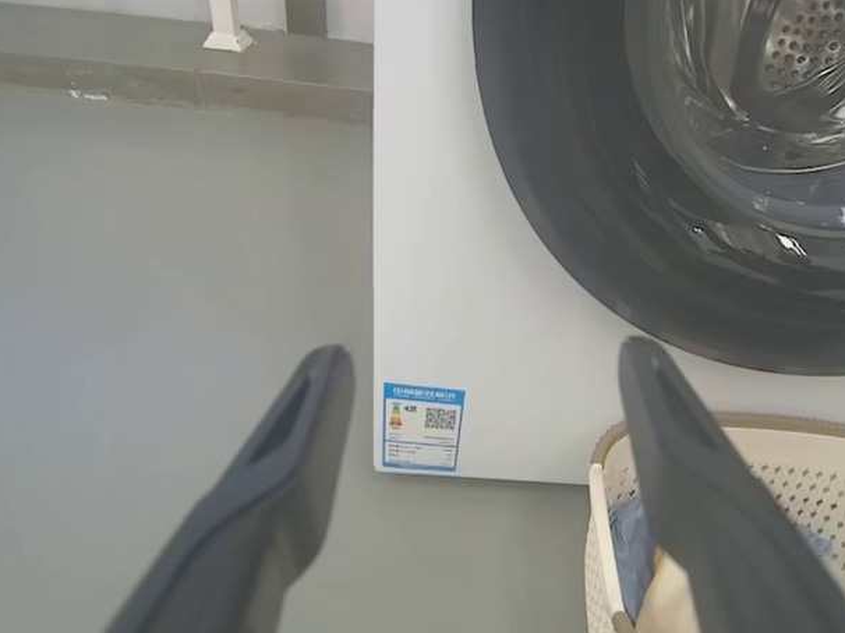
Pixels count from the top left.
### Camera-frame coordinates of the blue label sticker (x right, y down, z forward), in metres?
(-0.065, 0.133, 0.541)

